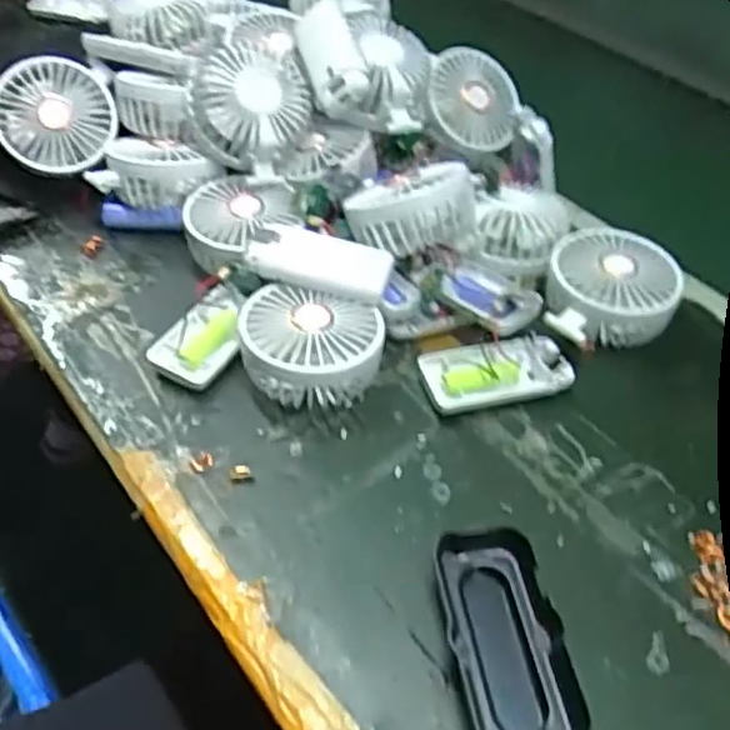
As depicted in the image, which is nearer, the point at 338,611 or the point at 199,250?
the point at 338,611

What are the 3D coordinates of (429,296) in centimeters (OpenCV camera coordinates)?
(4.1, -4.3, 47.3)

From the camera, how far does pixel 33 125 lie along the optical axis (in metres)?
0.584

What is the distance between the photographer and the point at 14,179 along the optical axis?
602 mm

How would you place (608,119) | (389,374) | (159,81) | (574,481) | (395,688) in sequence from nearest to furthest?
(395,688) → (574,481) → (389,374) → (159,81) → (608,119)

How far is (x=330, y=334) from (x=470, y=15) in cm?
53.9

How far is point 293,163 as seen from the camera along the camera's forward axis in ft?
1.796

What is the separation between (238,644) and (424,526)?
0.114 metres

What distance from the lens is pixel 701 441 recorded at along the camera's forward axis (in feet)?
1.471

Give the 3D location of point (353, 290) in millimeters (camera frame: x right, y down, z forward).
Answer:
(-7, -46, 466)

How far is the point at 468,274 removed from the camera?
510 millimetres

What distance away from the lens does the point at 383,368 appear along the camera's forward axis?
482 mm

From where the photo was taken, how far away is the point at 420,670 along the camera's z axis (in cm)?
35.4

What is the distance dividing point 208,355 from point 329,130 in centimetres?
20.9

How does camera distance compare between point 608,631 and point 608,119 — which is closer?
point 608,631

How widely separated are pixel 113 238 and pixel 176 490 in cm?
24.0

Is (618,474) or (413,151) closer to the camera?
(618,474)

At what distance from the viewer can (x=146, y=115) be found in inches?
22.80

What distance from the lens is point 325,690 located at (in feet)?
1.147

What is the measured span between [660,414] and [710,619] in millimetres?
133

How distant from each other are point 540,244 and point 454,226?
0.204 ft

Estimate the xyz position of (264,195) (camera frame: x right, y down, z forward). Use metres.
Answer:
(-0.074, -0.124, 0.546)

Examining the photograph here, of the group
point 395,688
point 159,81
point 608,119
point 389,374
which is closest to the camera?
point 395,688
